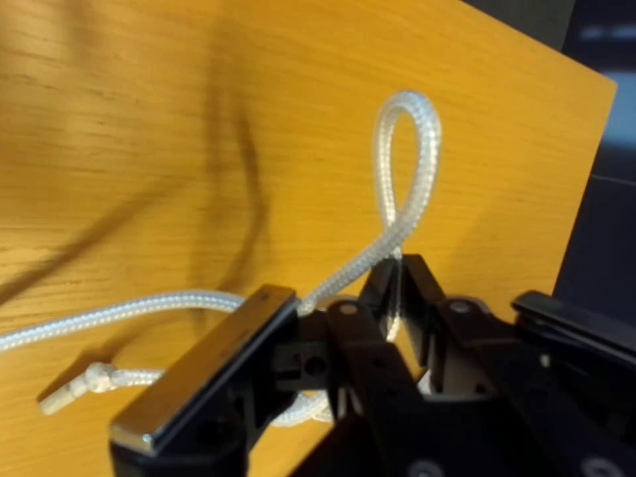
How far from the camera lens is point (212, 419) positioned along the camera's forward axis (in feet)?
0.300

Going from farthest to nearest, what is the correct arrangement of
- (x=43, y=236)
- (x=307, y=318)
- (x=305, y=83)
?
(x=305, y=83)
(x=43, y=236)
(x=307, y=318)

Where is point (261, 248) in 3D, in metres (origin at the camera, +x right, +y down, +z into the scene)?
(-0.025, 0.004, 0.218)

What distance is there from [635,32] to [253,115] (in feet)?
4.892

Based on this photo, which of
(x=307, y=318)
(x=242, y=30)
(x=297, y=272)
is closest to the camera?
(x=307, y=318)

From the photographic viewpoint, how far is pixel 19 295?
161 millimetres

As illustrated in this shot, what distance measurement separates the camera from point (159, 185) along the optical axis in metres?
0.181

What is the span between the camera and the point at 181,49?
0.566ft

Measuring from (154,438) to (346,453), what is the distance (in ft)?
0.106

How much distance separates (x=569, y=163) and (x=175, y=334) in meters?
0.324

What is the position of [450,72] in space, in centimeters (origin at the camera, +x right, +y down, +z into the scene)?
(7.2, -9.0, 26.5)

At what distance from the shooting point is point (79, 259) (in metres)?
0.170

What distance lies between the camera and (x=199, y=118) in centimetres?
18.4

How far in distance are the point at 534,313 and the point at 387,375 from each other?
0.168ft

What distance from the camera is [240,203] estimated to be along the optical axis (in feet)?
0.672

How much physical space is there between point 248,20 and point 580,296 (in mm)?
1508

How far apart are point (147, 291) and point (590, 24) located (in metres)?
1.598

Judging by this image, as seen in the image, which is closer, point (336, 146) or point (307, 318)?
point (307, 318)

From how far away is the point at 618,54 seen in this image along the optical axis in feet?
4.395

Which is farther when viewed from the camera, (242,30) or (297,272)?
(297,272)

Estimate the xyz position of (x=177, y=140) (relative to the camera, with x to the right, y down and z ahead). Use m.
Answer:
(-0.052, -0.036, 0.180)

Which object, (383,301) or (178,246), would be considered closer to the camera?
(383,301)

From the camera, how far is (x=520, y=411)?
0.082 metres
